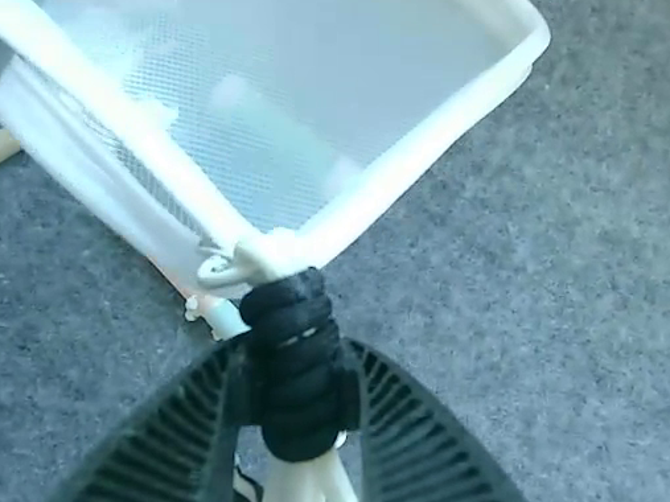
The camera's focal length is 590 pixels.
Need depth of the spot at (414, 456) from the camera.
9.1 centimetres

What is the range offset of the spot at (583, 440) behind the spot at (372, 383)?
13.1 centimetres

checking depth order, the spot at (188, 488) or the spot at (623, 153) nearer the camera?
The spot at (188, 488)

